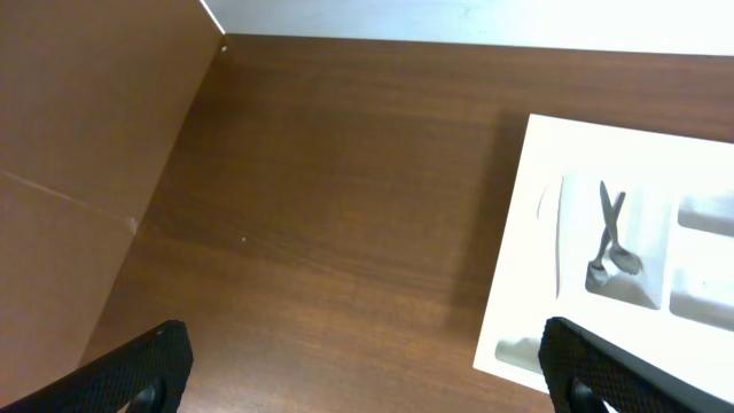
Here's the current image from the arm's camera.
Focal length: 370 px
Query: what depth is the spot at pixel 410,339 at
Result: 0.482 metres.
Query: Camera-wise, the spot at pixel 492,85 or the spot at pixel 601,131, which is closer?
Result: The spot at pixel 601,131.
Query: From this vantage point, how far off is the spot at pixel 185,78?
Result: 0.679 metres.
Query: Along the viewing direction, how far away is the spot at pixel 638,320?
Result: 0.405 metres.
